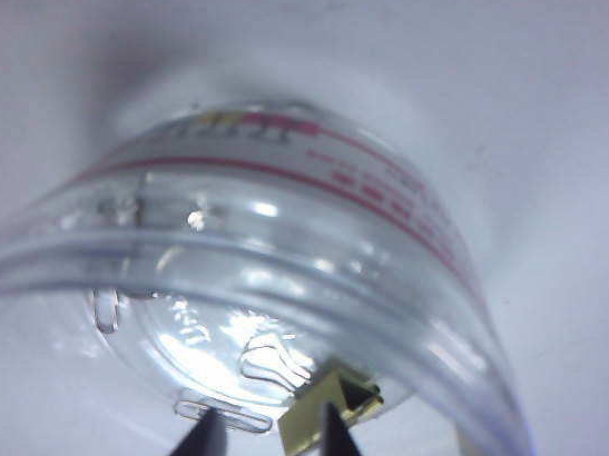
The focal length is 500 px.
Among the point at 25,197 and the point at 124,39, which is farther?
the point at 25,197

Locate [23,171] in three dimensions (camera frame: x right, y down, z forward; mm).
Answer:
(-64, -13, 118)

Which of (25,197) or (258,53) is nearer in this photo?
(258,53)

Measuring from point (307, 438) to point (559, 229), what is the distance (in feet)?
0.28

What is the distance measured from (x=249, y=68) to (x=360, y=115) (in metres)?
0.02

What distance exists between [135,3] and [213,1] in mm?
15

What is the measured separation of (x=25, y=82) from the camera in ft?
0.35

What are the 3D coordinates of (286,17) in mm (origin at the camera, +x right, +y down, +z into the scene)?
(-3, -40, 96)

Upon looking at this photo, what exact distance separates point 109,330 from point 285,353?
48 mm

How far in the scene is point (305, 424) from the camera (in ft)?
0.47

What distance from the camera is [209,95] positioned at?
0.343 feet

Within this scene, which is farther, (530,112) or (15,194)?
(15,194)

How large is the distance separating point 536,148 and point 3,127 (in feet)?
0.37

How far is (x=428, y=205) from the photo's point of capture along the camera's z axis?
114mm

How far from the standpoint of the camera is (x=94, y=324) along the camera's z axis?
140 millimetres

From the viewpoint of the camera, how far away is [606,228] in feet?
0.35

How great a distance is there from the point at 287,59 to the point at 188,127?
0.088 ft

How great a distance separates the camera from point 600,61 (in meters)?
0.09

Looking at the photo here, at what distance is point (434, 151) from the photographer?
0.10 meters

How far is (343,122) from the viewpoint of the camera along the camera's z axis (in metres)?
0.10

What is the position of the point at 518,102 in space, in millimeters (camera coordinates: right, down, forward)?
(42, -25, 98)
